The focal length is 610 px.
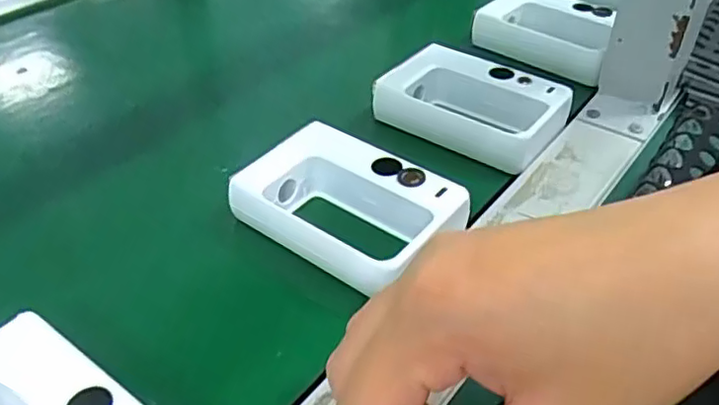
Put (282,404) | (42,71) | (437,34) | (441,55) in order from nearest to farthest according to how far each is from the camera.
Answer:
1. (282,404)
2. (441,55)
3. (42,71)
4. (437,34)

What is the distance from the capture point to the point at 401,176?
0.282 metres

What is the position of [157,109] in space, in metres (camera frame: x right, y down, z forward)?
(-0.203, -0.094, 0.615)

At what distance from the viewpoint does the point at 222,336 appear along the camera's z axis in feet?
0.824

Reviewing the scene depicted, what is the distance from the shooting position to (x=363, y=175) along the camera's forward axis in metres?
0.286

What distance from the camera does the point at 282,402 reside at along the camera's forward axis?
0.229m

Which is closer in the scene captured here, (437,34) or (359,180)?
(359,180)

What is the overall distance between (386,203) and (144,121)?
406mm

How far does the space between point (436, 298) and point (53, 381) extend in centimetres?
13.9

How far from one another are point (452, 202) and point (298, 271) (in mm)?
75

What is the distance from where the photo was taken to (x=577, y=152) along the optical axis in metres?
0.331

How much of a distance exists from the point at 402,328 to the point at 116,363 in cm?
14.7

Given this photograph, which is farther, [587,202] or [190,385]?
[587,202]

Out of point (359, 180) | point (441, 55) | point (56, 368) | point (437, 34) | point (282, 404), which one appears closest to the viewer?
point (56, 368)

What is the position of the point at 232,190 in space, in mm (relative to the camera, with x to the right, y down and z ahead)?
(-58, -6, 280)

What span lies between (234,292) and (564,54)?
26.1 cm

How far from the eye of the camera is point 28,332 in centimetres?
21.7

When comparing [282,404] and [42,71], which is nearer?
[282,404]

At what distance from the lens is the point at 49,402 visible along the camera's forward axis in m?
0.197

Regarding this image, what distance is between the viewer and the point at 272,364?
241 mm

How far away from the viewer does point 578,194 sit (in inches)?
12.05

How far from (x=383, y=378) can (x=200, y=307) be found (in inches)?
5.32

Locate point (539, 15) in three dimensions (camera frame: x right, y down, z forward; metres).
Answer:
(0.126, -0.130, 0.427)
